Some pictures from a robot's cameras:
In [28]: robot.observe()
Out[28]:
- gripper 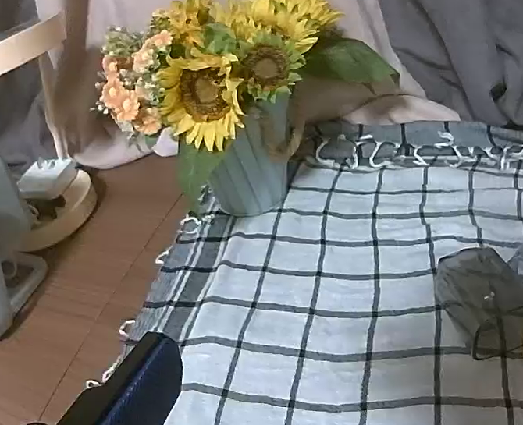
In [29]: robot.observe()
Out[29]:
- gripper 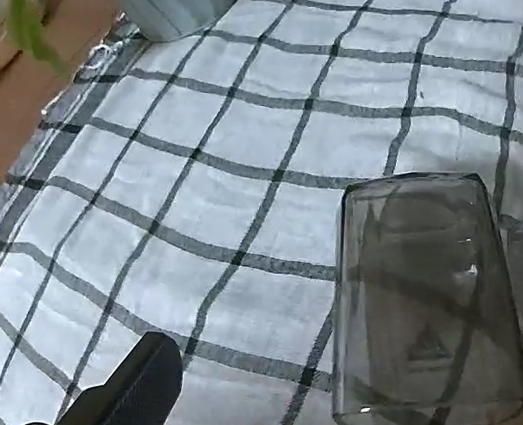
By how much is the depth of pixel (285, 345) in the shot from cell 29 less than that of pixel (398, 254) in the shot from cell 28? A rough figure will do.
286 millimeters
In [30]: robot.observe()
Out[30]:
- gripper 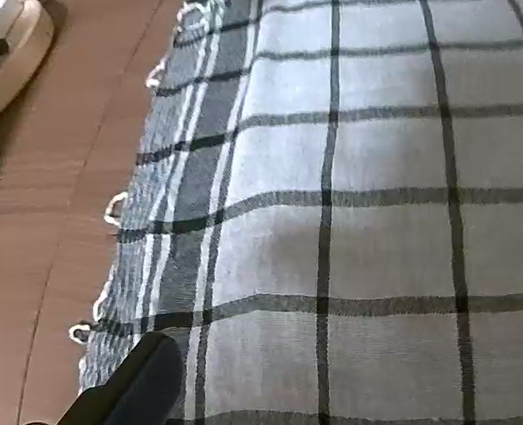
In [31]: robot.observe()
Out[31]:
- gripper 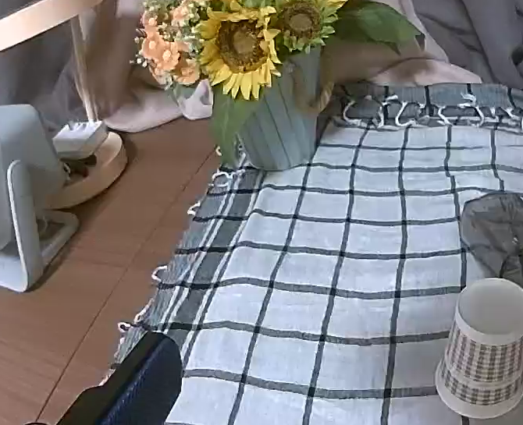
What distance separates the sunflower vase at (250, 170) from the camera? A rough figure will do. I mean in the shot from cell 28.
558 millimeters
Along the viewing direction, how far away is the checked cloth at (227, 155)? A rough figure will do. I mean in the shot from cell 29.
286 millimeters
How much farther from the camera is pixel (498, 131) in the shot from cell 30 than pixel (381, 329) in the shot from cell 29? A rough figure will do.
70 millimeters
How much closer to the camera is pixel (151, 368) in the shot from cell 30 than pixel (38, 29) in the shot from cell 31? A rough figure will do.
420 millimeters
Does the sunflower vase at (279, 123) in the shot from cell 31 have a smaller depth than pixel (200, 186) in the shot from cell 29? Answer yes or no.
no
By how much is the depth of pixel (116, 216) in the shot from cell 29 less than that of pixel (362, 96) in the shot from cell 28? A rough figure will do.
369 millimeters
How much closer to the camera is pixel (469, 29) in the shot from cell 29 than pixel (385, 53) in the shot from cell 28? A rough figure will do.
358 millimeters
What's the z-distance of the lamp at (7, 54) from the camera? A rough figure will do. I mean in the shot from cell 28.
491 millimeters
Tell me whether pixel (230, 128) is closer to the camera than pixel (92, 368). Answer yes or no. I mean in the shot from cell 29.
no
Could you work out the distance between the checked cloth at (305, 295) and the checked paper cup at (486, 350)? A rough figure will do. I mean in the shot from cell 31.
200 millimeters
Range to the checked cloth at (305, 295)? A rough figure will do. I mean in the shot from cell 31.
442 millimeters
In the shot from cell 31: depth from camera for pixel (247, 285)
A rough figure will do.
465 millimeters
